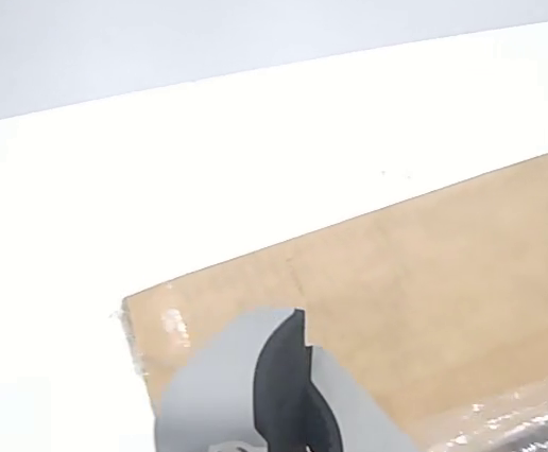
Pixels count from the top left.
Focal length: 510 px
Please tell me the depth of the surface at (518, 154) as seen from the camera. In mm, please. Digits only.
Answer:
469
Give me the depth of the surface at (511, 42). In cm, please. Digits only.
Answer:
54.7
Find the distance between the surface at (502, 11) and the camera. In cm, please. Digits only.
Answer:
157.2
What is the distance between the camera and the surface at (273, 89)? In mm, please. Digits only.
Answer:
519
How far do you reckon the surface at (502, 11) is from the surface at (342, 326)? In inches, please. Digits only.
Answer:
64.6
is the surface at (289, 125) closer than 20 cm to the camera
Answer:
no
